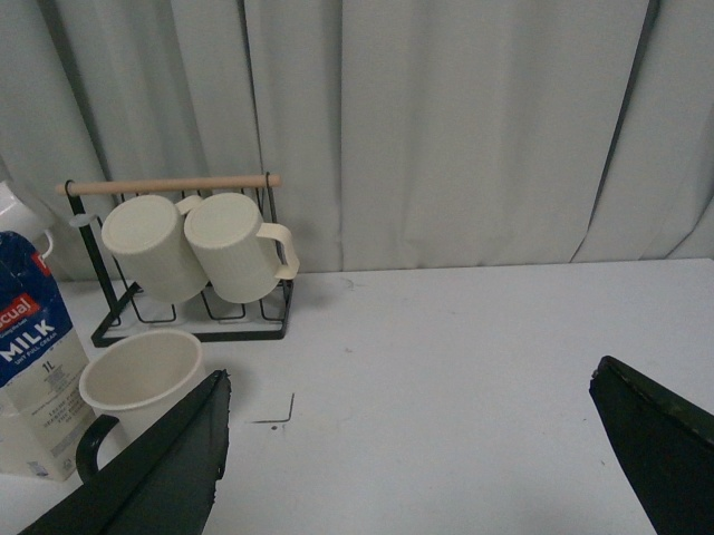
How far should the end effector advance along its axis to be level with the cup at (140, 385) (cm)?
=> 22.0 cm
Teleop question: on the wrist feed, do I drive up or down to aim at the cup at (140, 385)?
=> down
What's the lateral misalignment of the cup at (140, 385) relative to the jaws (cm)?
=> 20.6 cm to the left
